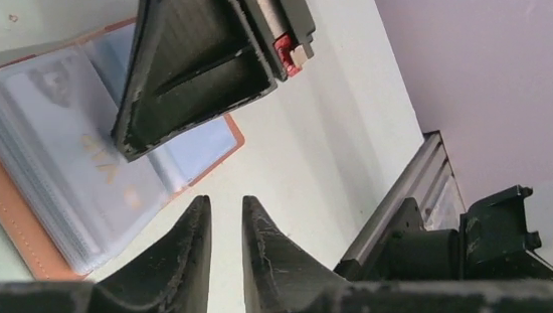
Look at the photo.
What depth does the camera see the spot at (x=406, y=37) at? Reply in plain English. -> Looks like 69.0cm.
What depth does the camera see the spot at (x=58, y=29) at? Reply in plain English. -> Looks like 21.5cm.
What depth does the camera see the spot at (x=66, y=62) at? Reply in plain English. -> Looks like 20.1cm.
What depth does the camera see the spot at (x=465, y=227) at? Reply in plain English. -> Looks like 42.0cm.
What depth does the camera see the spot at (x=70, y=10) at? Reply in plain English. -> Looks like 22.2cm.
